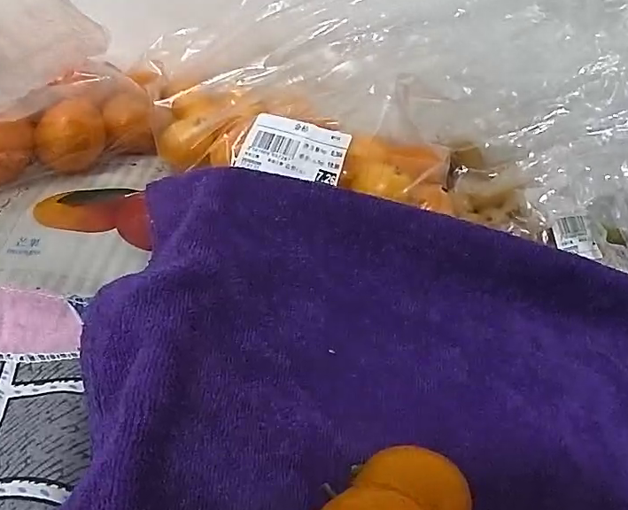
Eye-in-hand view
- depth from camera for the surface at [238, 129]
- about 28.3 cm
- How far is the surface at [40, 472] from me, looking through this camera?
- about 13.3 cm
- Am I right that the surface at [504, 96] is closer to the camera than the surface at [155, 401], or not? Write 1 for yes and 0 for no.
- 0
